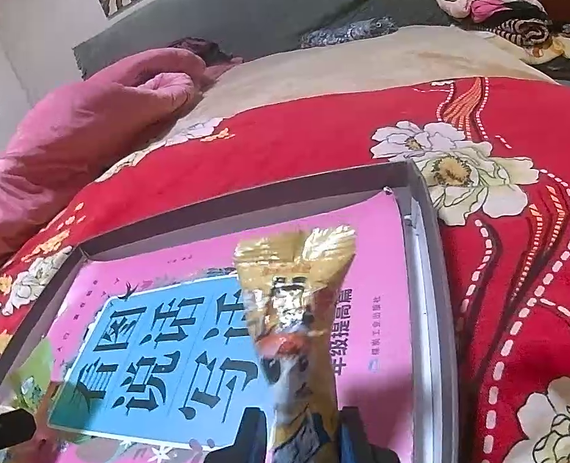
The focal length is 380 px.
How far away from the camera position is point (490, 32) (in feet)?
3.77

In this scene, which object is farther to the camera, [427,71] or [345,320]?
[427,71]

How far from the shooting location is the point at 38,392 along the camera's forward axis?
0.557 ft

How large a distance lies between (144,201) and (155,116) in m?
0.56

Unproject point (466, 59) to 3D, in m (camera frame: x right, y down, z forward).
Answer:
(0.351, -0.374, 0.645)

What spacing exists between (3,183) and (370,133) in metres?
0.72

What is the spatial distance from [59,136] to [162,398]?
2.340 ft

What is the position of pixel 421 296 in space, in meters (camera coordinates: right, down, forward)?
(0.063, 0.029, 0.164)

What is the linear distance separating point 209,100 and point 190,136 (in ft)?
1.58

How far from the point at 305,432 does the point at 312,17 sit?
199.9cm

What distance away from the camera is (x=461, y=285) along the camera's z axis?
0.16 metres

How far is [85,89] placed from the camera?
0.73 m

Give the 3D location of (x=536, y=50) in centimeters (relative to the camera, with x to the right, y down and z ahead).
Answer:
(88.0, -73.8, 104.0)

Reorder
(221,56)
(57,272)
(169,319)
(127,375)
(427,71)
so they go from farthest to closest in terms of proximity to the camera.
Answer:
1. (221,56)
2. (427,71)
3. (57,272)
4. (169,319)
5. (127,375)

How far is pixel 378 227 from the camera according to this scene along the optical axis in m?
0.22

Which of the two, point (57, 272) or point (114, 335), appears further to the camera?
point (57, 272)

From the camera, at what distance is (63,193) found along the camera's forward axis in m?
0.71

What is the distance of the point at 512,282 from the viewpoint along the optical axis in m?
0.14

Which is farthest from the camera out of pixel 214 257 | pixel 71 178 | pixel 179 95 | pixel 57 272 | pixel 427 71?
pixel 179 95

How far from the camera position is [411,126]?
1.199 feet

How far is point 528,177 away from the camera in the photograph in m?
0.22

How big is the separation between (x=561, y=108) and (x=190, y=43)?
1.79 metres

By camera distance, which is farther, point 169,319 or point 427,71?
point 427,71
